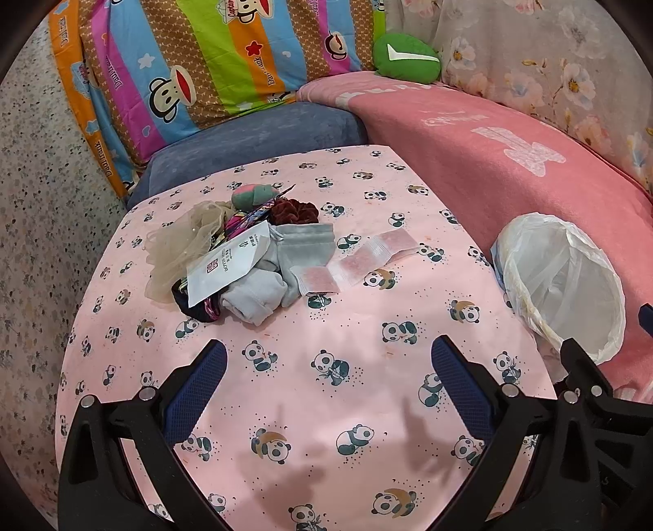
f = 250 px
How much distance separates the camera from the worktop at column 286, row 409? Give it in cm. Tell me briefly. If something is missing from the image, reply 'None'. That's 19.4 centimeters.
Compute the depth of the spot at column 484, row 402 in camera coordinates. Give it in cm. Tell me briefly. It's 6.2 centimeters away.
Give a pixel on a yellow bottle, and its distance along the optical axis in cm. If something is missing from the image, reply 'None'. None
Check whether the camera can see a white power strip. No
How far off is the spot at column 253, row 75 from whoever took this picture? Give it in cm. Tell me briefly. The spot at column 253, row 75 sits about 76.0 centimeters away.
Checking: how far is the sachet strip from my camera right now? Give it in cm. Tell me briefly. If something is missing from the image, reply 'None'. 28.4 centimeters or so.
